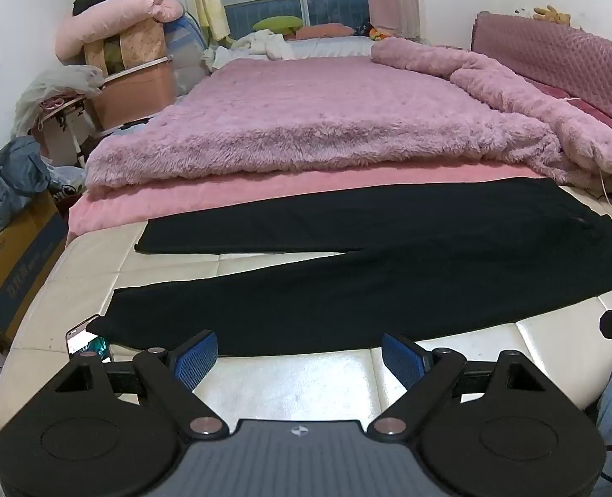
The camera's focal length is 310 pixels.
between point (505, 48) and the fluffy pink blanket located at (318, 119) which is further from camera -> Point (505, 48).
Is point (361, 149) nearer to the camera than point (459, 101), or the other way round? -> Point (361, 149) is the nearer one.
What's the camera depth reading for the bed located at (298, 383) (millimeters)? -> Depth: 303 mm.
Locate the phone and estimate the distance from the camera (millimeters). -> (84, 337), 345 mm
